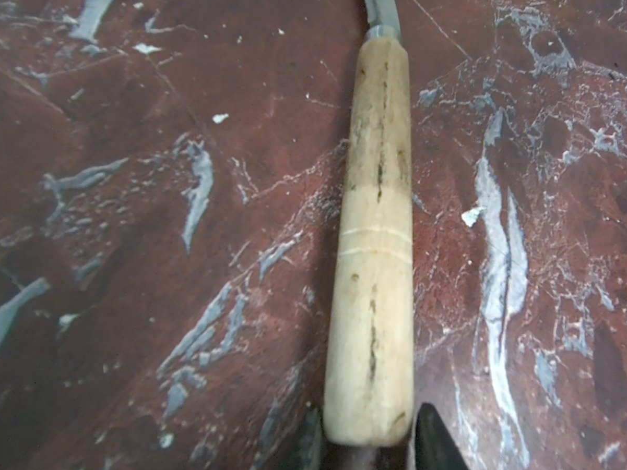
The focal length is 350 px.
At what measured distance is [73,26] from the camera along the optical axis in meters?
0.15

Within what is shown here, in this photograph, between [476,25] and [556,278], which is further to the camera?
[476,25]

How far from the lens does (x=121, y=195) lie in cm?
12.5

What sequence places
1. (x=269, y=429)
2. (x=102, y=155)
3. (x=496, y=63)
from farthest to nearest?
(x=496, y=63) > (x=102, y=155) > (x=269, y=429)

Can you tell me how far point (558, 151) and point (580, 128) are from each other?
0.069ft

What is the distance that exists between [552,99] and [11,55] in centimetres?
22.1

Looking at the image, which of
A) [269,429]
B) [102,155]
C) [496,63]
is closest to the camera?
[269,429]

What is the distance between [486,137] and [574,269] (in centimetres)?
6.2

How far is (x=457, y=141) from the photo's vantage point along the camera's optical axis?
5.51 inches

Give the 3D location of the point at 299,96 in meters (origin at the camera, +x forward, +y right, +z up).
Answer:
(0.142, -0.005, 0.053)

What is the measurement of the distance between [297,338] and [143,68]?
111 millimetres

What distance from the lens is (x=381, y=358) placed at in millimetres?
89

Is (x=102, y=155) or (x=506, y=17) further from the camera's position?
(x=506, y=17)

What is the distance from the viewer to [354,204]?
0.354 feet

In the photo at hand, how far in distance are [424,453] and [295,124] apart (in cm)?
11.0

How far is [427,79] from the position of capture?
15.0 centimetres

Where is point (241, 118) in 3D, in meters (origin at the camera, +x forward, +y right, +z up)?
(0.137, -0.026, 0.042)

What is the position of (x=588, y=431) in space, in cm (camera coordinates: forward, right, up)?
(10.5, 9.0, -6.1)

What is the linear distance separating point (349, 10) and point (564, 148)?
0.12 meters

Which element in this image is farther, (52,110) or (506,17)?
(506,17)

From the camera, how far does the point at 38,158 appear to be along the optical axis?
0.13 meters

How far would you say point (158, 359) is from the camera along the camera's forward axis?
10.9 cm

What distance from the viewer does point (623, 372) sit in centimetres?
11.1
